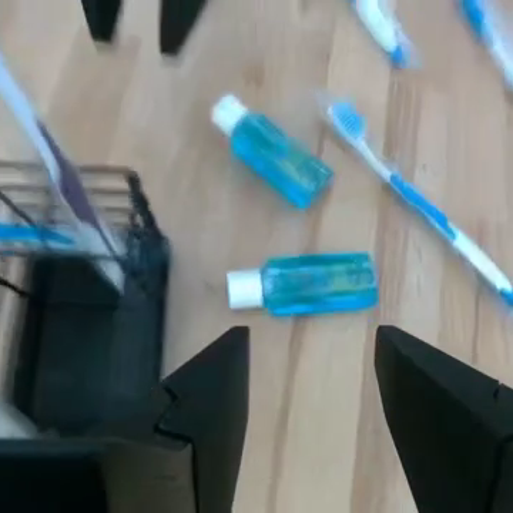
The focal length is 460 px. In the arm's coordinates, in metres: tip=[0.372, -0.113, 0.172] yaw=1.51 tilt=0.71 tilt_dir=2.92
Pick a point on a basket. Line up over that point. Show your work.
Basket: at (87, 308)
Where the gripper would land: (247, 393)
Error right in the image ≈ -0.097 m
Error up in the image ≈ 0.047 m
Image right, in the arm's axes = (cos(yaw), sin(yaw)) = (cos(1.51), sin(1.51)) = (0.061, 0.998)
Image up, in the arm's axes = (-sin(yaw), cos(yaw)) = (-0.998, 0.061)
Move = error right × image right + error up × image up = -0.097 × (0.061, 0.998) + 0.047 × (-0.998, 0.061) = (-0.053, -0.094) m
Goal = tip + move = (0.372, -0.113) + (-0.053, -0.094) = (0.319, -0.207) m
Length of the move = √((-0.053)² + (-0.094)²) = 0.108 m
Lined up to begin with (within 0.02 m)? 0.108 ≥ 0.02, so no
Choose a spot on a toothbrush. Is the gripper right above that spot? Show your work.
Toothbrush: at (422, 207)
Where the gripper would land: (247, 393)
Error right in the image ≈ 0.115 m
Error up in the image ≈ 0.120 m
Image right, in the arm's axes = (cos(yaw), sin(yaw)) = (cos(1.51), sin(1.51)) = (0.061, 0.998)
Image up, in the arm's axes = (-sin(yaw), cos(yaw)) = (-0.998, 0.061)
Move = error right × image right + error up × image up = 0.115 × (0.061, 0.998) + 0.120 × (-0.998, 0.061) = (-0.113, 0.122) m
Goal = tip + move = (0.372, -0.113) + (-0.113, 0.122) = (0.259, 0.009) m
Length of the move = √((-0.113)² + 0.122²) = 0.166 m
Lined up (within 0.02 m)? 0.166 ≥ 0.02, so no
